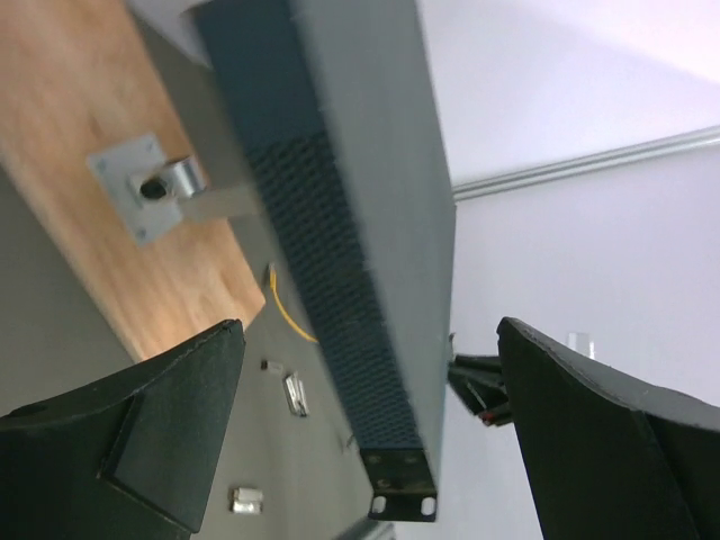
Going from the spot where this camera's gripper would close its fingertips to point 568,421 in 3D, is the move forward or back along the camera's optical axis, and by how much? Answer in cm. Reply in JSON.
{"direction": "back", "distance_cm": 5.4}

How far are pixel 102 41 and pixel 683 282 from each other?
1058mm

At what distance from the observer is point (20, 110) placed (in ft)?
1.20

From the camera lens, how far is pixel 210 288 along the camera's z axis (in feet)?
1.80

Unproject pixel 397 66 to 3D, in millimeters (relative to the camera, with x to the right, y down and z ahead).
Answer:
(24, -152, 326)

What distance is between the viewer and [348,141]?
0.19 m

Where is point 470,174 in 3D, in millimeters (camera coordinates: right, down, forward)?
(246, -225, 1030)

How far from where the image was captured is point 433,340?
332mm

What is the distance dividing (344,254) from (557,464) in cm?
12.6

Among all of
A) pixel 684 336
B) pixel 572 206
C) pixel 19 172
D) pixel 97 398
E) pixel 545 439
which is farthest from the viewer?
pixel 572 206

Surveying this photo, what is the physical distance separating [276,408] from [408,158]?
1.528 feet

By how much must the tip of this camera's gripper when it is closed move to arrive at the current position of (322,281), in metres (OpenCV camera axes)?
(-0.022, -0.014, 0.062)

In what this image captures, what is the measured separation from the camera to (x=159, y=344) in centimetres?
46.0

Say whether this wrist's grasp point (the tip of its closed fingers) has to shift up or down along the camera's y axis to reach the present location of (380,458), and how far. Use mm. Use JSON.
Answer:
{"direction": "down", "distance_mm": 96}

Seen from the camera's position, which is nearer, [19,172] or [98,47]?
[19,172]

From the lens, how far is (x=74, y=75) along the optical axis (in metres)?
0.42

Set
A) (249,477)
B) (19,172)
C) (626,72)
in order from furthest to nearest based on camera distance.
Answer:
(626,72), (249,477), (19,172)

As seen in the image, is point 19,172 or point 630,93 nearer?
point 19,172

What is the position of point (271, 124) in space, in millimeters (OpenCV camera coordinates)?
(-38, -59, 176)

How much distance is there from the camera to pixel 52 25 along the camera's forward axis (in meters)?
0.41

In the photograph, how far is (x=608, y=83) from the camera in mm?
734

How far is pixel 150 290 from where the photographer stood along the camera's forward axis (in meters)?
0.46

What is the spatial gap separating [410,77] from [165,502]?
36.3 centimetres

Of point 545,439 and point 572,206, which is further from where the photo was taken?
point 572,206

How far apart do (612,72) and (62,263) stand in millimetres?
810

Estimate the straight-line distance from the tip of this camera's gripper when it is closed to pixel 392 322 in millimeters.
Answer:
74

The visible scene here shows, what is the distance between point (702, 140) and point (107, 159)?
1.09 metres
